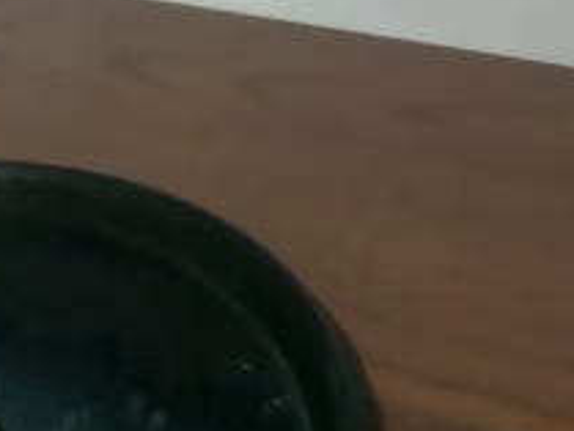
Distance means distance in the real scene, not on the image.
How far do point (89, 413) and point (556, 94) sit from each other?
0.347 metres

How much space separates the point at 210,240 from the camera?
1.299 feet

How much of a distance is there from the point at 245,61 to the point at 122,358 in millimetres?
278

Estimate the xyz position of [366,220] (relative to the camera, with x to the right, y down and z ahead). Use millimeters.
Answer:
(40, 3, 432)

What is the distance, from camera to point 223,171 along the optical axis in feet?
1.546

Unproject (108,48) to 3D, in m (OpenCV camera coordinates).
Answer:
(-0.113, -0.109, 0.598)

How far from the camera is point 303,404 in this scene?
324 millimetres

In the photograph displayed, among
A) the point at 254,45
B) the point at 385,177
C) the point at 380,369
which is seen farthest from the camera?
the point at 254,45

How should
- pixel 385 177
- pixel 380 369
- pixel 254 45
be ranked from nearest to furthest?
pixel 380 369 < pixel 385 177 < pixel 254 45

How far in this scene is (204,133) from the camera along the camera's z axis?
50.4 centimetres

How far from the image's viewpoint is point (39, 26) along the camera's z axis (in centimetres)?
62.8

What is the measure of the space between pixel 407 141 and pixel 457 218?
3.06 inches

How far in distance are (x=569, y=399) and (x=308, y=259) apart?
0.439 feet

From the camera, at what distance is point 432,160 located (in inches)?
18.82

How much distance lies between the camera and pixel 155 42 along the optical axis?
60.7 centimetres

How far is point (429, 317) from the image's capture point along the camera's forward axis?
1.224 feet

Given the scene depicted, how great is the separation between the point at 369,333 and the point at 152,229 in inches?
4.31

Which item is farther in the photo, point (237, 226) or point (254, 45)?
point (254, 45)

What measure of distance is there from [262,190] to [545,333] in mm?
163

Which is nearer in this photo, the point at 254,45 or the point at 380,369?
the point at 380,369

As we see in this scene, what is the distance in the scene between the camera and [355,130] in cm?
50.5

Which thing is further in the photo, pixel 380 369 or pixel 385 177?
pixel 385 177

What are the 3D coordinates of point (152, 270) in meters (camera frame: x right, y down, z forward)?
(-0.055, 0.023, 0.395)
